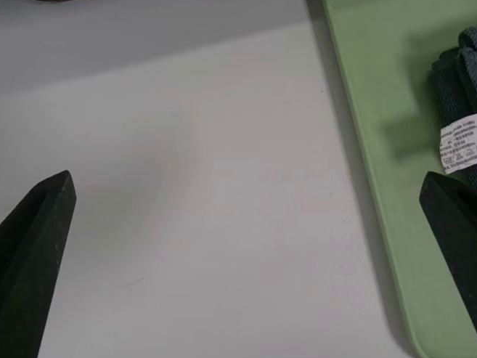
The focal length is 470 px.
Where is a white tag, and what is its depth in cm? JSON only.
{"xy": [470, 146], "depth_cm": 24.2}
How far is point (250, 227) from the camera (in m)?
0.279
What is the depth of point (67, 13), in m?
0.291
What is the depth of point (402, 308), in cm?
26.7
